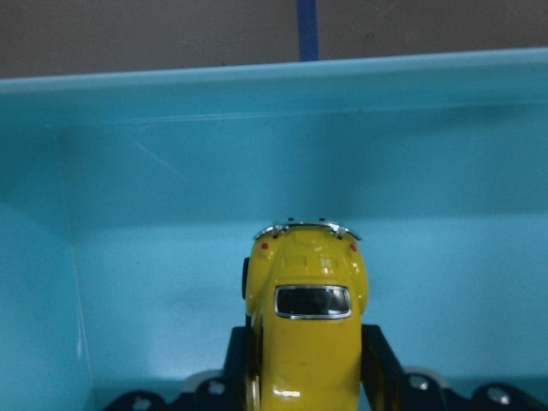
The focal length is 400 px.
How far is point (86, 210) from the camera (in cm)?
23.0
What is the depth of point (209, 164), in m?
0.220
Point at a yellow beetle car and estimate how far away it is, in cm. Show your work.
Pixel: (305, 276)
Edge pixels: (247, 315), (360, 315)
Size in pixels = 360 - 247 = 113 px
Actual size ≈ 4.2 cm
Depth = focal length * actual size / size in pixels = 400 * 4.2 / 113 = 14.9 cm
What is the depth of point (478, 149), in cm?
21.0
